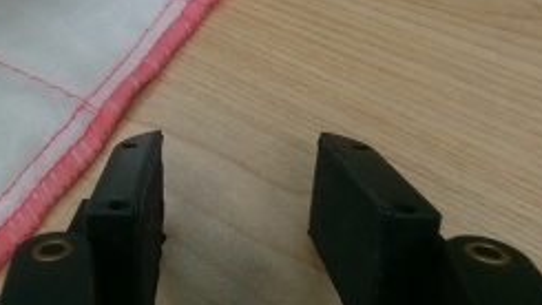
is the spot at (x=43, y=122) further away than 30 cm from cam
No
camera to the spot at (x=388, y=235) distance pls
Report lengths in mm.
Roughly 71 mm
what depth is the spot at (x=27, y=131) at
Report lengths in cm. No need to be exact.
Roughly 12 cm
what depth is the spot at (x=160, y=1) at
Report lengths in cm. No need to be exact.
Roughly 15 cm
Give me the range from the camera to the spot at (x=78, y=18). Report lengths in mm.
Roughly 142 mm
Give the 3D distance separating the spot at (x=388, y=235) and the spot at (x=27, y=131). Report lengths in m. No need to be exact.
Roughly 0.10 m
